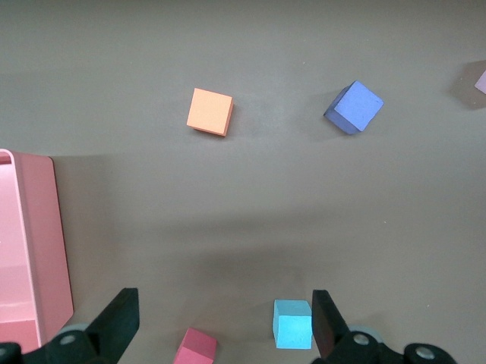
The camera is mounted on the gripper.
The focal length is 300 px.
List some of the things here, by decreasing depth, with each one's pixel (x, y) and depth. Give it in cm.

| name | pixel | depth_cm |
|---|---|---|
| dark pink cube | [196, 346] | 50.9 |
| light blue cube | [291, 324] | 49.2 |
| blue cube | [352, 110] | 45.6 |
| orange cube | [209, 111] | 45.2 |
| pink bin | [36, 298] | 43.4 |

